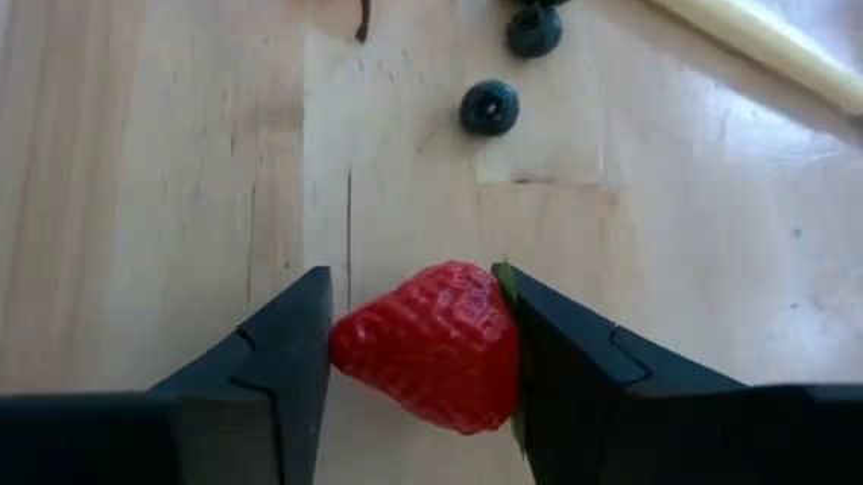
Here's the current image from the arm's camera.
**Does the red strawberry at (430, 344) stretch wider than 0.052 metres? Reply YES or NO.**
NO.

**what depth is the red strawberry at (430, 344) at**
Approximately 0.09 metres.

